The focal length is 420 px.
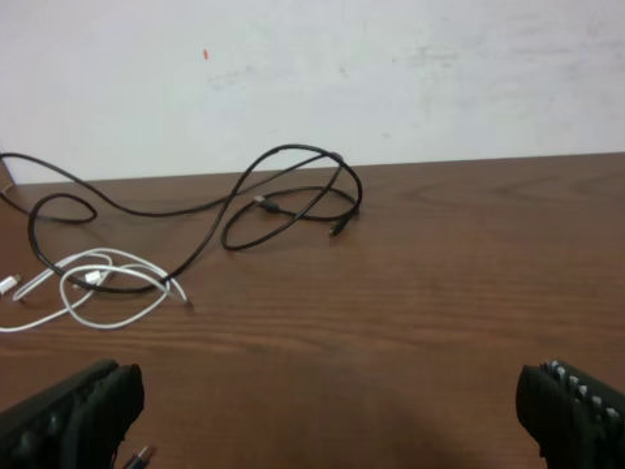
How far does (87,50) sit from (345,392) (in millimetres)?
561

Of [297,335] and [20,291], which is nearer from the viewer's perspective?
[297,335]

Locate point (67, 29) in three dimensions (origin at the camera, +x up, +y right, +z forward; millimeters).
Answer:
(269, -321, 565)

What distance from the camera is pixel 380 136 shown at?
0.585 meters

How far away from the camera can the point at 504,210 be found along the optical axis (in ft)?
1.520

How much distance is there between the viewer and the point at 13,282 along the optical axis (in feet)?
1.438

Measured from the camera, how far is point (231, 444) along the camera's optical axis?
26.2cm

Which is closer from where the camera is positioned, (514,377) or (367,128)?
(514,377)

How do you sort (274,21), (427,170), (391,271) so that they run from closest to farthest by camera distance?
(391,271) < (274,21) < (427,170)

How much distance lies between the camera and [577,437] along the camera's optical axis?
70 mm

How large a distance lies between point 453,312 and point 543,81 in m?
0.367

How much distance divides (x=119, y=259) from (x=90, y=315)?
0.297ft

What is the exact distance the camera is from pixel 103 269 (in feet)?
1.366

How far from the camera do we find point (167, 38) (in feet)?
1.825

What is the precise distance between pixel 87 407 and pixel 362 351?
25.7 centimetres

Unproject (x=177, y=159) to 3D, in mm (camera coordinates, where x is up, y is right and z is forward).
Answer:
(112, -201, 644)

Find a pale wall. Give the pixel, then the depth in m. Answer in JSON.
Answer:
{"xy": [432, 65], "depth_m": 0.529}

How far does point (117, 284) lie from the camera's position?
41.9 cm
